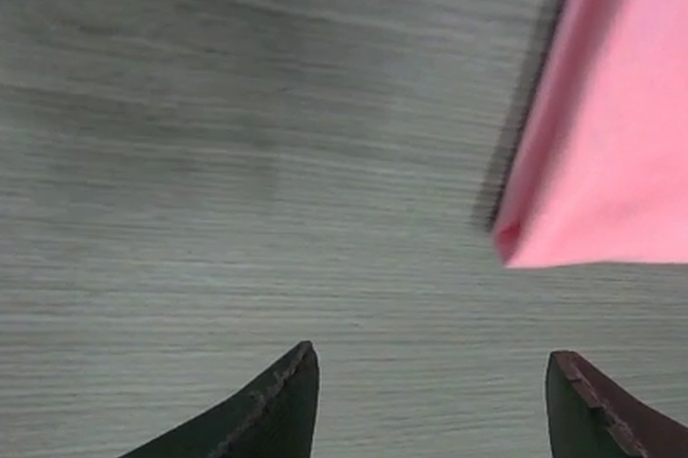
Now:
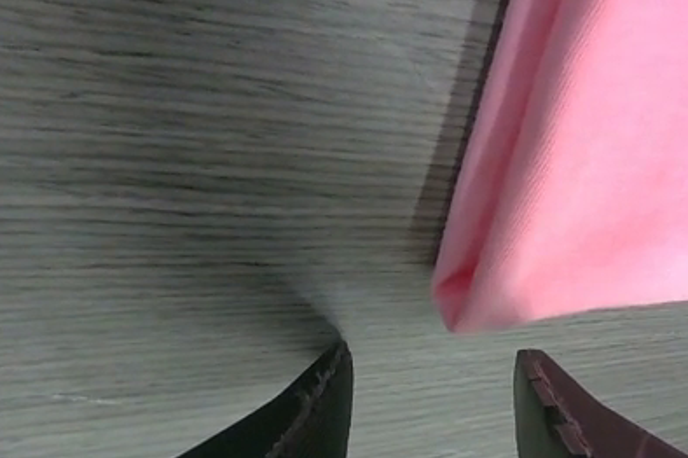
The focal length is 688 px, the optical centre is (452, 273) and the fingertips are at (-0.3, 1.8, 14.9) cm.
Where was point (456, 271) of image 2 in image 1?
[510, 224]
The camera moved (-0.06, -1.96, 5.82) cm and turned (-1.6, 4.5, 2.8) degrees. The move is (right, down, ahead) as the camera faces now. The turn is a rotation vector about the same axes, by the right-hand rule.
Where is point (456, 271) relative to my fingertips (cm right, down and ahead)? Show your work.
In image 1: (510, 224)
Lens distortion: small
Without the rotation = (510, 224) rotated by (1.6, -4.5, -2.8) degrees = (453, 203)
Disparity in y = 203 - 271 = -68 px
Pixels from centre = 203 - 273 = -70 px
Depth = (focal length · move down - pixels from centre · move ahead) / disparity = (688 · (-1.96) - (-70) · 5.82) / (-68) = (-1348.48 - (-407.4)) / (-68) = -941.08 / (-68) = 13.8 cm
Right of the camera = (x - centre x) · depth / focal length = (456 - 452) · 13.8 / 688 = 0.1 cm
Down from the camera = (y - centre y) · depth / focal length = (271 - 273) · 13.8 / 688 = 0.0 cm
From the fingertips = (right, down, depth) - fingertips = (0.1, 0.0, 13.8) - (-0.3, 1.8, 14.9) = (0.4, -1.8, -1.1) cm
Between the fingers? no
